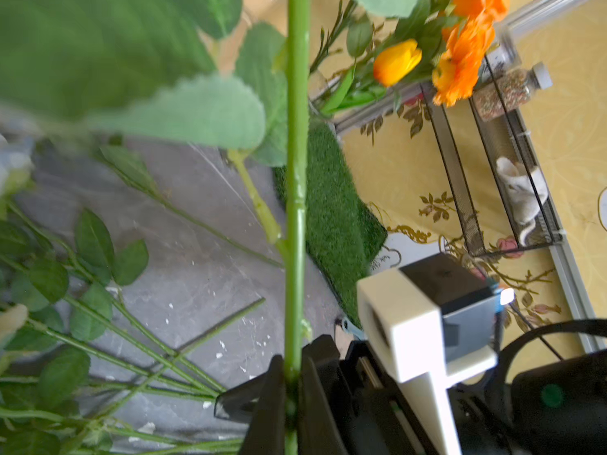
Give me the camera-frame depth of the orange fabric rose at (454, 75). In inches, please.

11.2 inches

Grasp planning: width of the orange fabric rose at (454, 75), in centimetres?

3.7 centimetres

